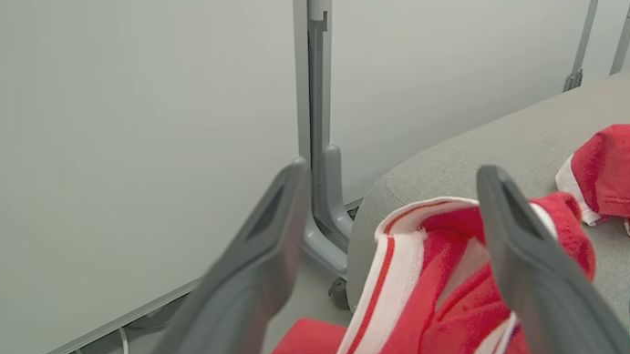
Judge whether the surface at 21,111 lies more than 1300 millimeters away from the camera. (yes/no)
No

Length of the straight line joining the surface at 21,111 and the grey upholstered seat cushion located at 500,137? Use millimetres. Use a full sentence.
A straight line from the surface at 21,111 to the grey upholstered seat cushion located at 500,137 would be 625 millimeters long.

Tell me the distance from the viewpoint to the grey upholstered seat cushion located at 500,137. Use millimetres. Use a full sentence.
Measured from the camera, the grey upholstered seat cushion located at 500,137 is 649 millimeters away.

